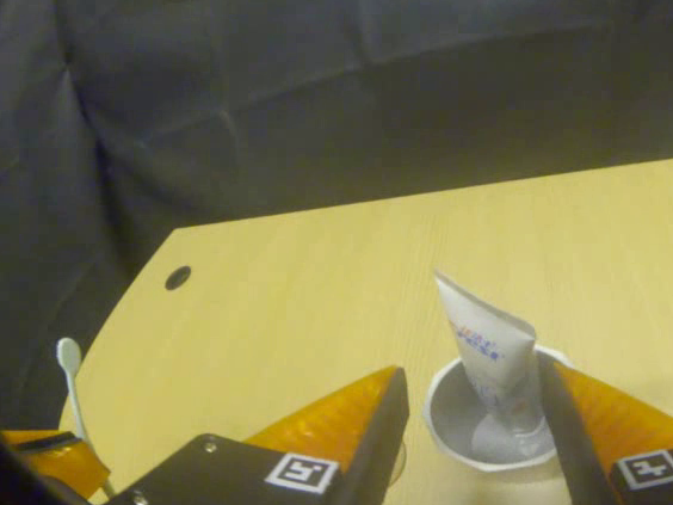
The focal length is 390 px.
**Question:** Is it the case that pixel (436,54) lies farther from the camera than the cup seen at (461,427)?
**Answer:** yes

**Question:** How far from the camera would you say pixel (297,91) is?
**Answer:** 19.6 in

**Question:** Work out how far pixel (372,141) is from the camera's viewpoint.
**Answer:** 19.7 in

**Question:** Can you tell if pixel (357,235) is more than 31 in away from the camera?
**Answer:** no

**Question:** Checking: how far is pixel (638,466) from my camera right now?
**Answer:** 2.1 in

**Question:** What's the camera depth reading for pixel (307,137)?
**Answer:** 21.3 in

